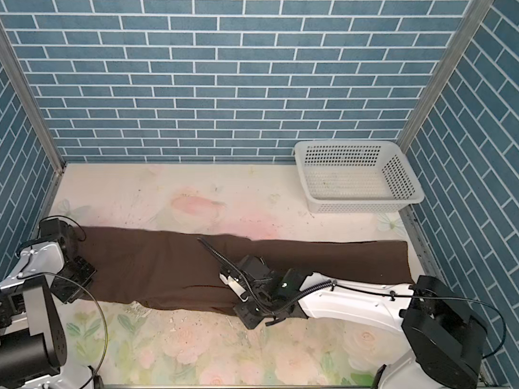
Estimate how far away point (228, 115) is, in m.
1.115
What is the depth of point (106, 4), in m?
0.858
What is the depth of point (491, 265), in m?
0.836
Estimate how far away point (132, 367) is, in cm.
81.5
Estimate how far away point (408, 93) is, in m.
1.060
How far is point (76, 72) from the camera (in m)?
0.998
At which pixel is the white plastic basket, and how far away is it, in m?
(353, 176), 1.202 m
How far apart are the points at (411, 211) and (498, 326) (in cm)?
43.8
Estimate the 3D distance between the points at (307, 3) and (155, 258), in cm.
76.0
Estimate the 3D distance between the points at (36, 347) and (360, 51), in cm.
99.8
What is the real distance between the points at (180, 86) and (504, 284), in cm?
95.3
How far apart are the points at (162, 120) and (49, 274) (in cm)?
73.3
